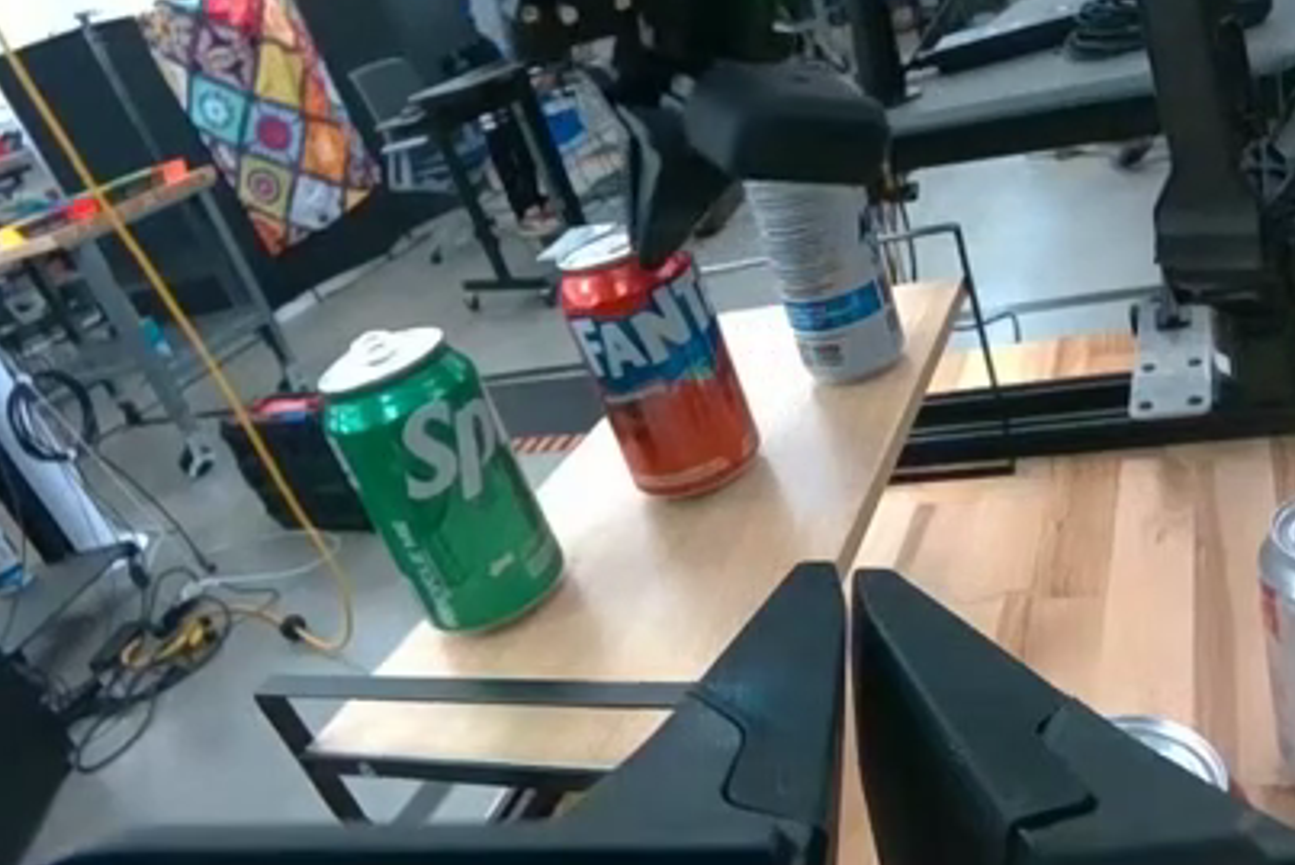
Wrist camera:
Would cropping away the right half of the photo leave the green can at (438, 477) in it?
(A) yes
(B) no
A
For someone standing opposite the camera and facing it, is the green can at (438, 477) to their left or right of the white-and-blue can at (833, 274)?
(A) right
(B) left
A
